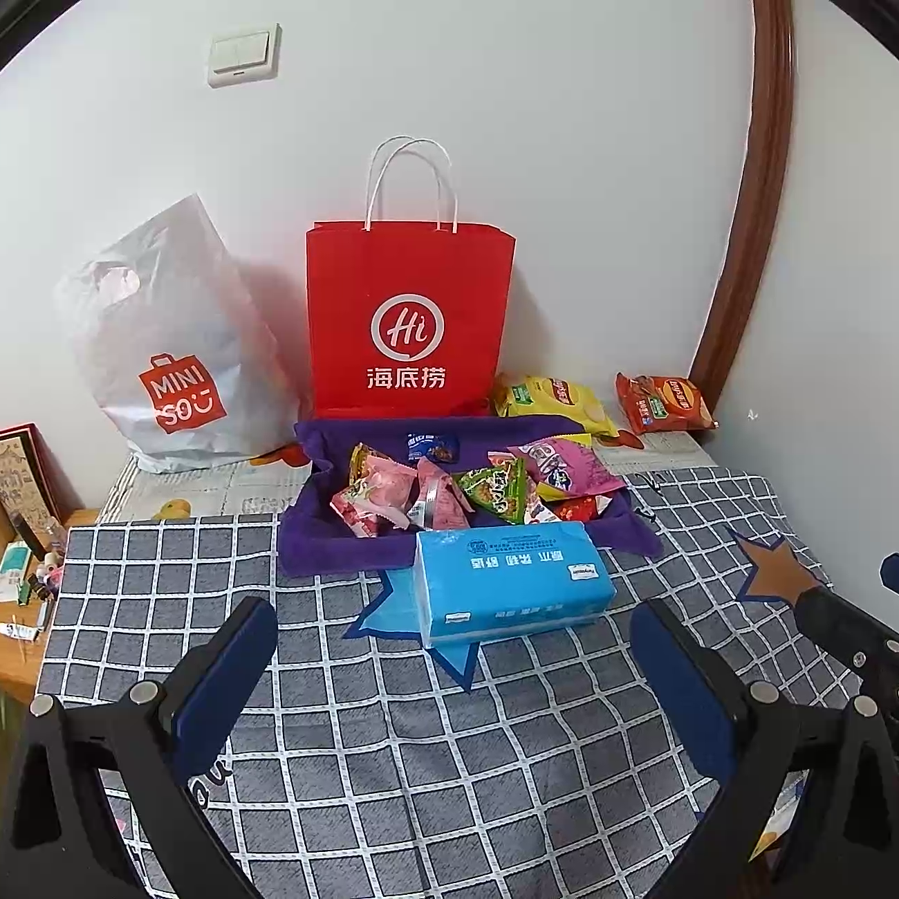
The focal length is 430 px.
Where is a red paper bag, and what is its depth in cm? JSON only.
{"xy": [409, 319], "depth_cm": 45.8}
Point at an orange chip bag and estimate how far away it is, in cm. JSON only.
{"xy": [665, 403], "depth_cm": 65.9}
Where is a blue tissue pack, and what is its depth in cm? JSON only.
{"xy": [510, 581], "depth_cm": 32.3}
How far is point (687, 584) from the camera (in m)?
0.397
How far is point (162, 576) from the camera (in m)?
0.338
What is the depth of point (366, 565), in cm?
37.7
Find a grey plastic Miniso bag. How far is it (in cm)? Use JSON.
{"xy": [178, 353], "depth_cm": 36.5}
